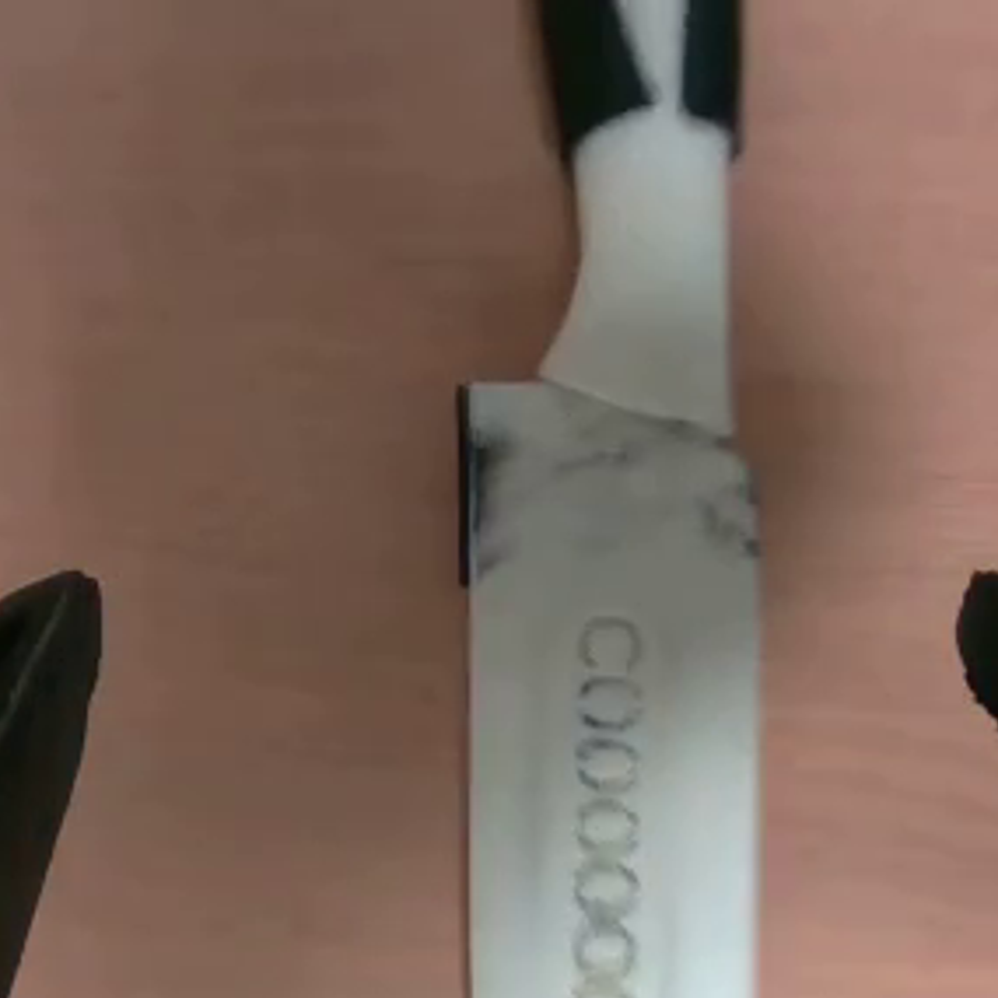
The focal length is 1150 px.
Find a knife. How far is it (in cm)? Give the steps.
Pixel: (611, 488)
Endpoints: (469, 620), (756, 616)
Size in the image = sqrt((756 - 469)^2 + (620 - 616)^2) = 287 px
Physical size: about 4.6 cm
Distance = focal length * physical size / size in the image = 1150 * 4.6 / 287 = 18.4 cm
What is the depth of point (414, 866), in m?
0.189
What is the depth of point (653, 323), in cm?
18.2
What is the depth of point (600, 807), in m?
0.176
